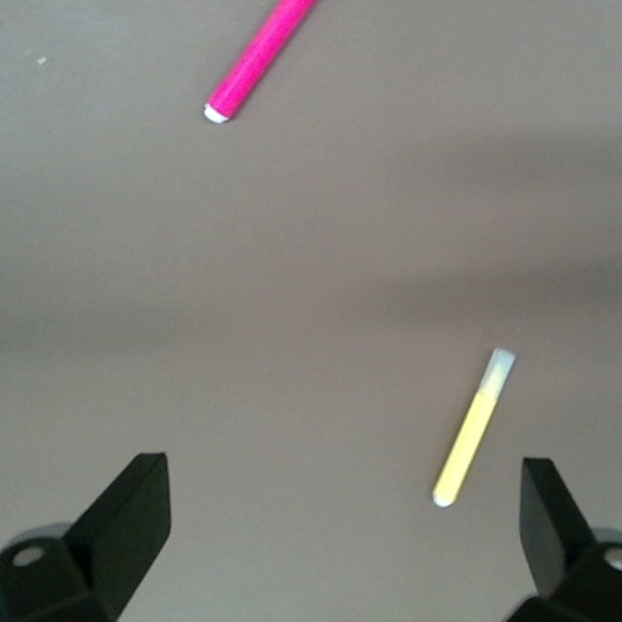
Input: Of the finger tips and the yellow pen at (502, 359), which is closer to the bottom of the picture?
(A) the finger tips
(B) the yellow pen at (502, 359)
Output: A
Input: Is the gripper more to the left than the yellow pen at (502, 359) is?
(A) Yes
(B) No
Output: A
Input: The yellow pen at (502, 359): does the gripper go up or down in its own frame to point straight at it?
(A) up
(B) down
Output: B
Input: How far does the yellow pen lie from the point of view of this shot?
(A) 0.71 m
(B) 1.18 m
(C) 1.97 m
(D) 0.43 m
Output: D
